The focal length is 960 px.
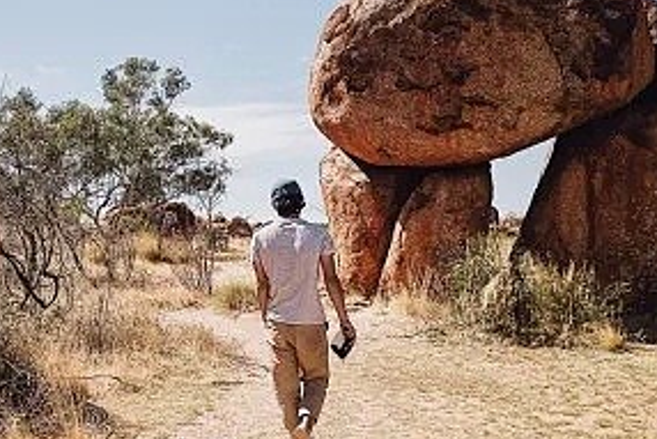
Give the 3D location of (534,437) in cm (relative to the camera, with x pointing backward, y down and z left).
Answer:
(-717, 154, -142)

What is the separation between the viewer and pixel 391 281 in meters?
13.2

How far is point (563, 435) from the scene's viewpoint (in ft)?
23.8

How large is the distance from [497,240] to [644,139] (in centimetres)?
213

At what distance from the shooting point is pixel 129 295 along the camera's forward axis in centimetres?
1417

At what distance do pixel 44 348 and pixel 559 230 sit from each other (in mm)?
6846

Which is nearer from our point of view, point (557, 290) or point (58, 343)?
point (58, 343)

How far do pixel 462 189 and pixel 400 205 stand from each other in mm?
1168

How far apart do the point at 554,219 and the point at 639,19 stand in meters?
2.72

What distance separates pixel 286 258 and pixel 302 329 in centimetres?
45

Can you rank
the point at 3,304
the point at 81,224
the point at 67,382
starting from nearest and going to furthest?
1. the point at 67,382
2. the point at 3,304
3. the point at 81,224

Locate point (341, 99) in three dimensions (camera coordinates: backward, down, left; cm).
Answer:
(-1319, -162, -15)

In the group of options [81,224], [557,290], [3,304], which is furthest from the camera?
[81,224]

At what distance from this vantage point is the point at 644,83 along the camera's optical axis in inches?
510

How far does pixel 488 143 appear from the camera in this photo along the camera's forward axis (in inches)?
499

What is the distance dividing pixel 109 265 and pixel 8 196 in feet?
15.7

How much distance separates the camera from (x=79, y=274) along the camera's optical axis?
1241 cm

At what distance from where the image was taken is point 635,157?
12.5 m

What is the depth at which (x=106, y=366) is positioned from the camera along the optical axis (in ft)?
28.7

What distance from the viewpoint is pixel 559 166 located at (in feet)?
42.5

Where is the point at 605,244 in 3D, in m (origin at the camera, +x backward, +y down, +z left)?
(-12.48, 0.30, -3.32)

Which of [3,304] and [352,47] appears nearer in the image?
[3,304]

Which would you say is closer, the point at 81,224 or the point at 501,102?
the point at 501,102
